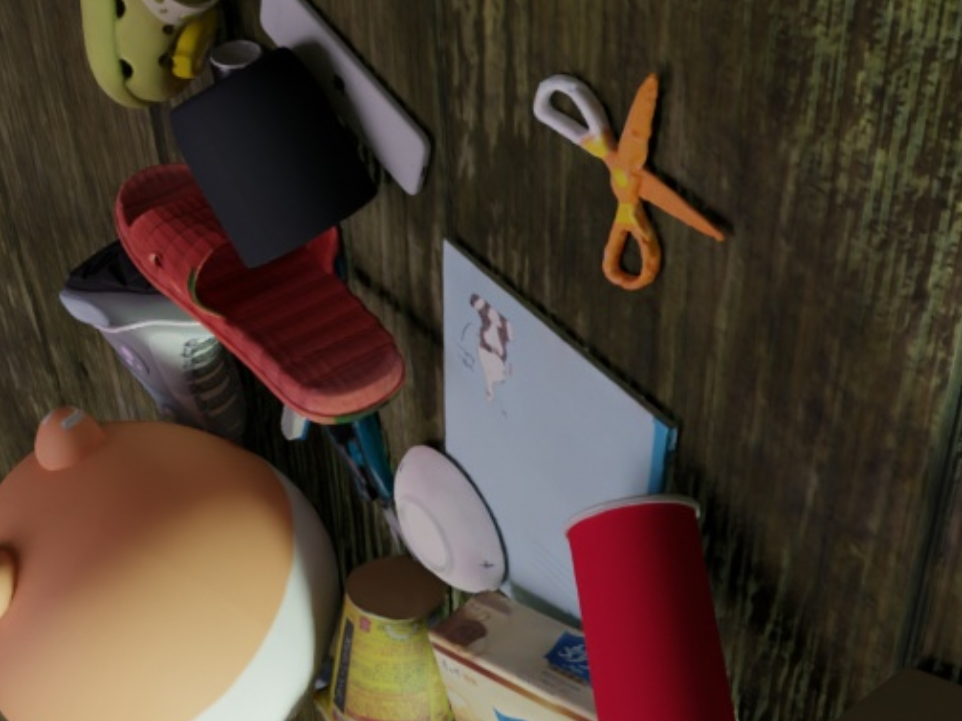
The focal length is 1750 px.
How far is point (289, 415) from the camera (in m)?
1.126
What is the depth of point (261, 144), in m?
0.939
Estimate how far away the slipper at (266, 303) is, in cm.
104.7
